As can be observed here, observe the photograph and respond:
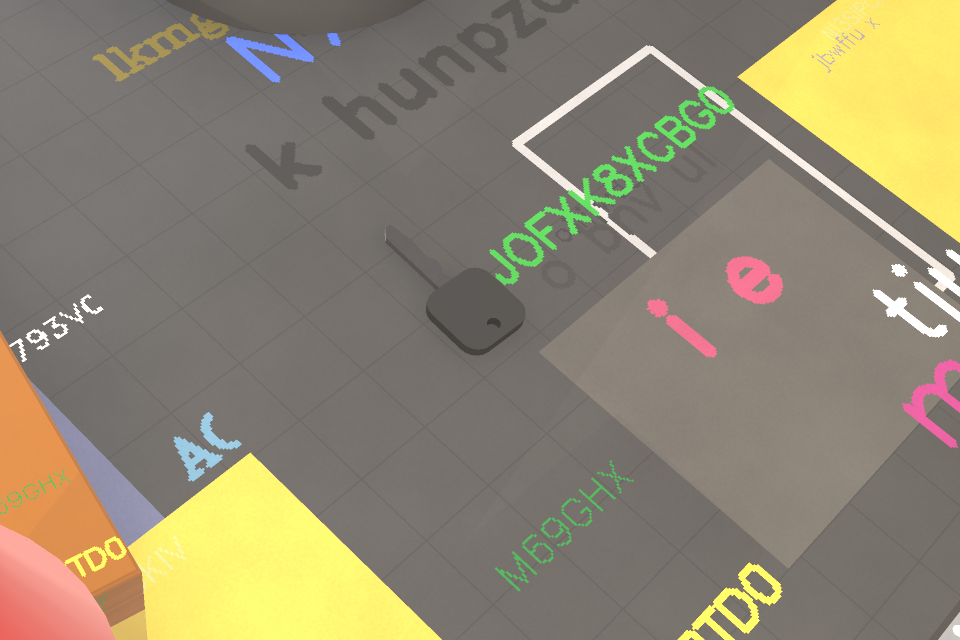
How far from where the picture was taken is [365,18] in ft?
1.456

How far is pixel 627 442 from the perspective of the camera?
1.243 ft

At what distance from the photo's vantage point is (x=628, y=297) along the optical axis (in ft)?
1.336

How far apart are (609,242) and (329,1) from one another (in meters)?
0.114

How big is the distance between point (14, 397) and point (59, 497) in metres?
0.026

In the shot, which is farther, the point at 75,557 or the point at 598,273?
the point at 598,273

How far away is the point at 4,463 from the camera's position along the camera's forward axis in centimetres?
28.2

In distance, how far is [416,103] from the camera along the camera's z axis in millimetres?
437

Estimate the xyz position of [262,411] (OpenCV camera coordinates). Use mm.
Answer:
(-57, 24, 366)

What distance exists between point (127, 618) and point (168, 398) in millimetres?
87

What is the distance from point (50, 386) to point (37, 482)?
8.4 cm

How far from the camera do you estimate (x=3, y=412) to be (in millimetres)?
288

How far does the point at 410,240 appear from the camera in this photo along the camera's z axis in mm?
403

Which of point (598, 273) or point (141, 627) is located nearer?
point (141, 627)

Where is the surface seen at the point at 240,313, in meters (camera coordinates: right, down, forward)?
(-0.065, -0.002, 0.382)

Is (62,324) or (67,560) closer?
(67,560)

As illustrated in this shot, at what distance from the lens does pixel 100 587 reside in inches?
10.65
